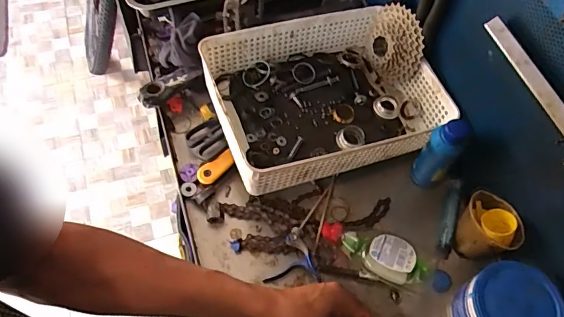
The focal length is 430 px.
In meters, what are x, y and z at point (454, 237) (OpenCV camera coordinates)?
(0.252, 0.115, 0.627)

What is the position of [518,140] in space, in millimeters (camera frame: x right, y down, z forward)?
(315, -24, 570)

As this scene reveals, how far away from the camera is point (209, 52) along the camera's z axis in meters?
0.66

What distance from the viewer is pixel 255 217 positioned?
2.111ft

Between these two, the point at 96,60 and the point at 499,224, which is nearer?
the point at 499,224

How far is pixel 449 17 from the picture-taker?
0.59 metres

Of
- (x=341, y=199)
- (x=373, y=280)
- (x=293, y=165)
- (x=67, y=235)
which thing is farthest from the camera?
(x=341, y=199)

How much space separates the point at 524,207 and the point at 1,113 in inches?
72.42

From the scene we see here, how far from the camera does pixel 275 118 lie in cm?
66.5

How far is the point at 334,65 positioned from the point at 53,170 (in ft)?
4.21

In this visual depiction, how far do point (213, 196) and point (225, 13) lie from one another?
279 millimetres

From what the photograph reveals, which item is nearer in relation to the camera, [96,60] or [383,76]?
[383,76]

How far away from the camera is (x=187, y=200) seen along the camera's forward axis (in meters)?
0.65

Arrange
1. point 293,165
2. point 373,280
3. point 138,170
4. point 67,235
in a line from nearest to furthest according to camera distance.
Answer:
point 67,235 < point 293,165 < point 373,280 < point 138,170

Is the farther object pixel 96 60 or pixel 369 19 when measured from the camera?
pixel 96 60

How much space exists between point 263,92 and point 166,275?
35.0 cm

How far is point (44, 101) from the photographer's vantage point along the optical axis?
5.528 ft

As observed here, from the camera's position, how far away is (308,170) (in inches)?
22.82

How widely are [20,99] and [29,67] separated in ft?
0.49

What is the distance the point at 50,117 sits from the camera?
168.3 cm

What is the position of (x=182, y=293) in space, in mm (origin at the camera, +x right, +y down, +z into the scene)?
(-100, 135, 428)

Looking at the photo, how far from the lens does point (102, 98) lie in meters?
1.74

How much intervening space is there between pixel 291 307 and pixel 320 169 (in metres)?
0.21
